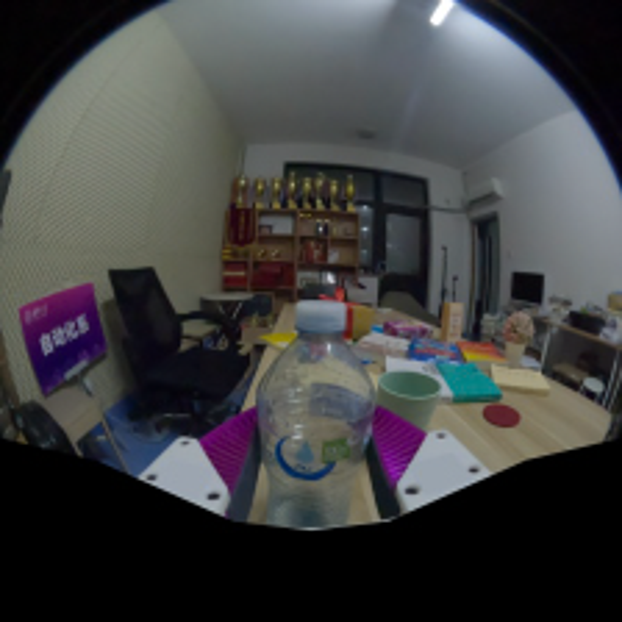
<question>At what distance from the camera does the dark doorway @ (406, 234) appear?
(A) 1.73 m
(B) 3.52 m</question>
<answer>B</answer>
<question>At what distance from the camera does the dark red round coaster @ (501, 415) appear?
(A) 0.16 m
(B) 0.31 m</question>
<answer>B</answer>
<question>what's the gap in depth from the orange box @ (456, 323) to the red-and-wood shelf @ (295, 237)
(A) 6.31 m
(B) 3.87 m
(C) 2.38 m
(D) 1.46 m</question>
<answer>C</answer>
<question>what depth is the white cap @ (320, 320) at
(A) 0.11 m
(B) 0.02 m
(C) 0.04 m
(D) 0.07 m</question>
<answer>A</answer>
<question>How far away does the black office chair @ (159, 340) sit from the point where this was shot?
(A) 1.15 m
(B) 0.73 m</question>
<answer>A</answer>
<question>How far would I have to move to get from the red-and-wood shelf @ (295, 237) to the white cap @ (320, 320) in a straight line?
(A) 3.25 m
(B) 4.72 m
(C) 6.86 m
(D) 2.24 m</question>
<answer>A</answer>
